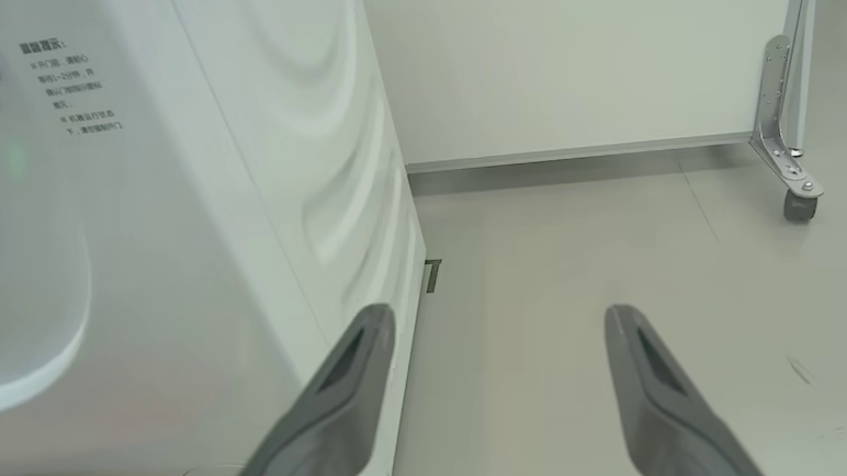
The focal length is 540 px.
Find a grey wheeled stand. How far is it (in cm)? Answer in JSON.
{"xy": [768, 142], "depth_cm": 84.8}
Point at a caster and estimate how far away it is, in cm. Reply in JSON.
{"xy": [798, 204], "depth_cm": 75.2}
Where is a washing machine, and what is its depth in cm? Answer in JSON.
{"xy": [80, 87], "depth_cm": 23.7}
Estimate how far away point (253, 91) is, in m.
0.332
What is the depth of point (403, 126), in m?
0.864
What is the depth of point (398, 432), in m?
0.601
